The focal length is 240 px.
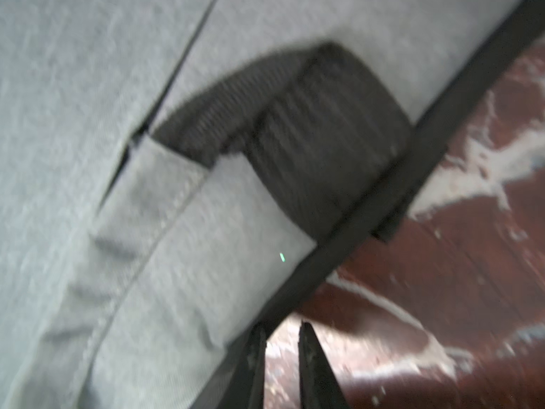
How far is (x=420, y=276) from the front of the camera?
0.309ft

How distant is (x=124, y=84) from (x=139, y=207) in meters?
0.037

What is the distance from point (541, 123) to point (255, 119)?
0.098 m

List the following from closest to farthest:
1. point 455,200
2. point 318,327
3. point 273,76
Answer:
point 273,76 → point 455,200 → point 318,327

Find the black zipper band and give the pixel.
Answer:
(369,218)

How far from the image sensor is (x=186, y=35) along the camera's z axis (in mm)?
73

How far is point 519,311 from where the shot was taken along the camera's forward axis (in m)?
0.087

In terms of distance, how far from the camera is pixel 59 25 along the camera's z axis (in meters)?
0.081

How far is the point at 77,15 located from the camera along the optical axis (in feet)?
0.263

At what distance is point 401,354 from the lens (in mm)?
100

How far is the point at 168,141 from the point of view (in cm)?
7.3

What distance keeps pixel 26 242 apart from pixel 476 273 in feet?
0.570

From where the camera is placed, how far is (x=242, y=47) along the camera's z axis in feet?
0.240

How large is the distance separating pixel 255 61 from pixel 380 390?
0.133m

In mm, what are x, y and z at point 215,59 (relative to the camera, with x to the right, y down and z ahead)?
(-17, -42, 74)

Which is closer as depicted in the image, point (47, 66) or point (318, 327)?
point (47, 66)

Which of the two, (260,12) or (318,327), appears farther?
(318,327)

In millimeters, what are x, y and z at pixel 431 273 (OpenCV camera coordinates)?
(64, 26, 93)
